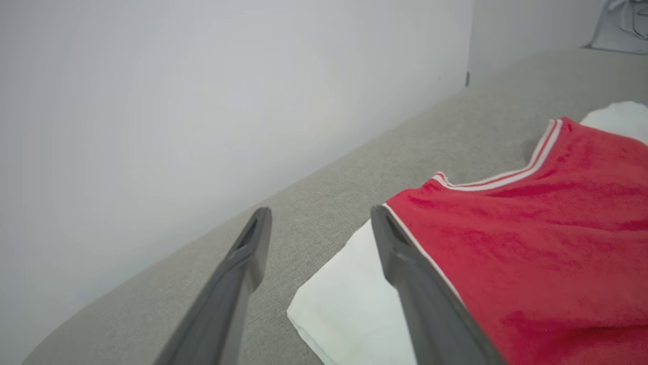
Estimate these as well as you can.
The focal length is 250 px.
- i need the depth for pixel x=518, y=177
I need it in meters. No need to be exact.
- 0.25 meters.
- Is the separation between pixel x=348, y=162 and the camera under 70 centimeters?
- Yes
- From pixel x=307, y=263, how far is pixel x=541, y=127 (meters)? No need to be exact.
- It's about 0.34 meters.
